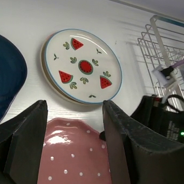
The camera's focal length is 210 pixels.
| fingertips to the white plate seen at (82, 66) (centimetres) | 36 |
